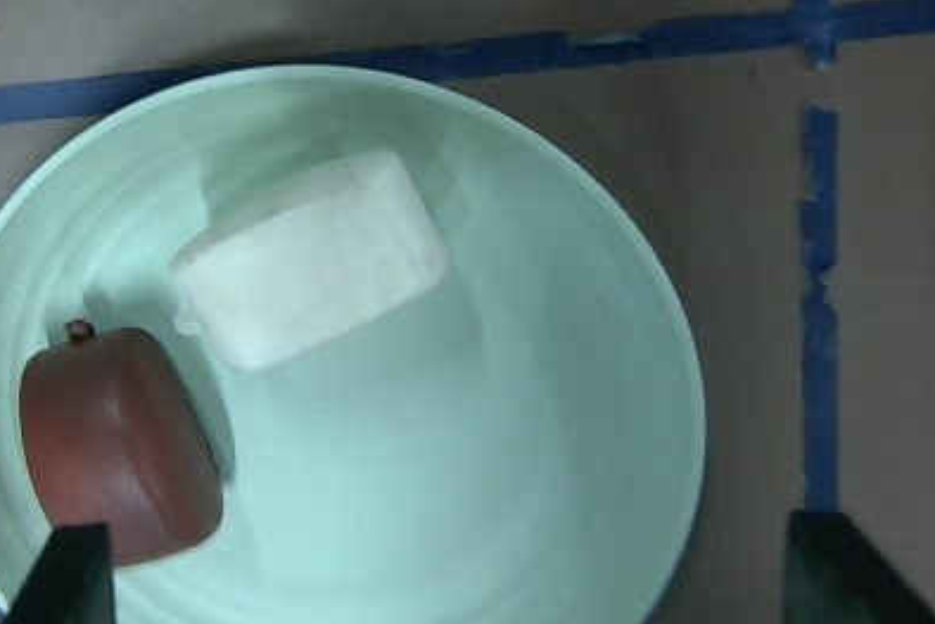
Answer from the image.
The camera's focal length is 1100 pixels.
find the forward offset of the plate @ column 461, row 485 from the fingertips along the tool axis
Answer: 14.8cm more.
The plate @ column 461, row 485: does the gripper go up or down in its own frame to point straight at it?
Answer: It's down.
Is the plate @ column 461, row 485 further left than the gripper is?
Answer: No.
